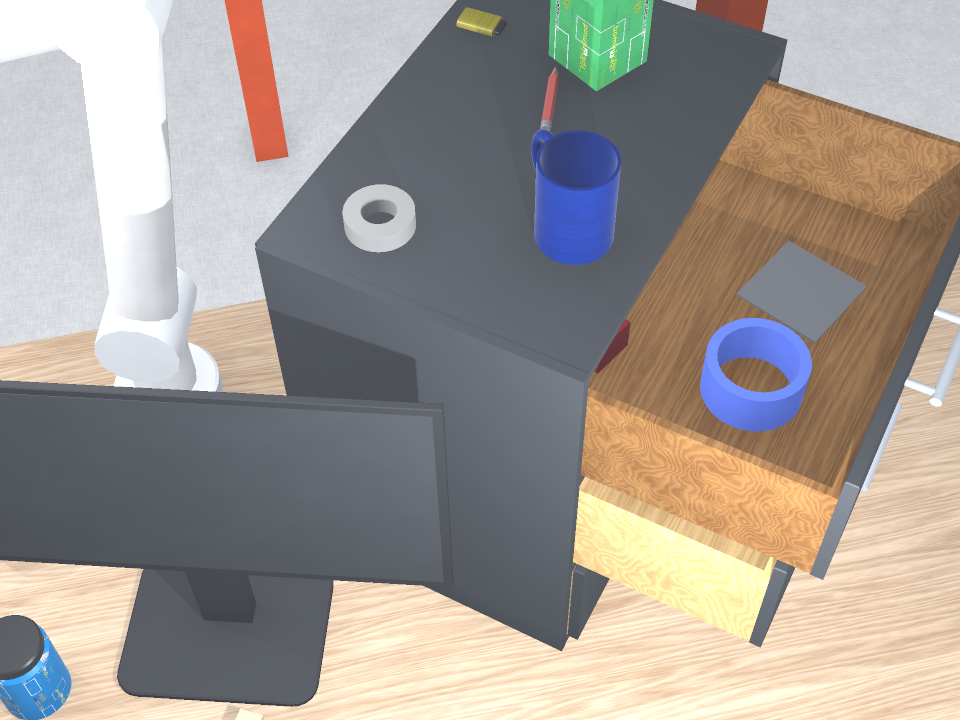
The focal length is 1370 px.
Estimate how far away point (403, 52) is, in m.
3.42
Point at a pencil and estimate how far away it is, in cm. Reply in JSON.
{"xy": [550, 100], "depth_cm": 128.9}
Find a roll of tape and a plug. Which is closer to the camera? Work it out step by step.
Roll of tape: pixel (383, 232), depth ~ 117.7 cm
Plug: pixel (481, 22), depth ~ 135.7 cm
Comparison: 117.7 < 135.7
Answer: roll of tape
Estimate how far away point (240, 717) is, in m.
1.44
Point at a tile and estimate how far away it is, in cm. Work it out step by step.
Position in the image: (801, 291)
Edge pixels: (763, 267), (840, 314)
Size in pixels = sqrt((840 - 763)**2 + (314 - 267)**2) = 90 px
Actual size ~ 9.1 cm
Depth = focal length * actual size / size in pixels = 1370 * 9.1 / 90 = 138.5 cm
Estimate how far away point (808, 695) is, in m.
1.47
